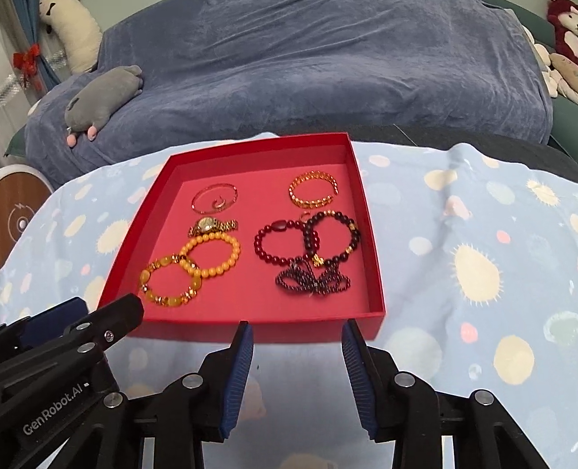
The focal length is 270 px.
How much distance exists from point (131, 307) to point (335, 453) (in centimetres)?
16.4

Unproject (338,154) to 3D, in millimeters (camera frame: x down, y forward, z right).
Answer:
(-105, 343, 63)

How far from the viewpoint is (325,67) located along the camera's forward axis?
2.664 feet

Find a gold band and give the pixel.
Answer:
(314, 190)

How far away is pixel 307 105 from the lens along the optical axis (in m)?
0.782

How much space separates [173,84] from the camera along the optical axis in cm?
103.1

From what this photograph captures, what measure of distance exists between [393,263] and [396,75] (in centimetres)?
81.4

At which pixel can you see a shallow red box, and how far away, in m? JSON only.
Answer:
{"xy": [372, 247], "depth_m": 0.202}

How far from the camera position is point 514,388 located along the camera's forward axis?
0.461 ft

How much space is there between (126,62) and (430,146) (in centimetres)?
153.7

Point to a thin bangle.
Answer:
(213,197)

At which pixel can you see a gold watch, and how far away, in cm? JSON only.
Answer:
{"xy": [211, 226], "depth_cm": 29.3}

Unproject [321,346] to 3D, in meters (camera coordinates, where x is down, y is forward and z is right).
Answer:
(0.088, 0.203, 0.025)

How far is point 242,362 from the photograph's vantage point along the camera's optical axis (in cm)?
9.4

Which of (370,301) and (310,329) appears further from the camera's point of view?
(370,301)

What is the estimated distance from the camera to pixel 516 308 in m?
0.187

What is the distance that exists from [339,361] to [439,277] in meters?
0.116

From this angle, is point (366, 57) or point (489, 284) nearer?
point (489, 284)

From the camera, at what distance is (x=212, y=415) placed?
0.062 metres

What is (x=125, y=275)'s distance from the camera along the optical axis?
24.4 cm

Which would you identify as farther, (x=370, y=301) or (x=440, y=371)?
(x=370, y=301)
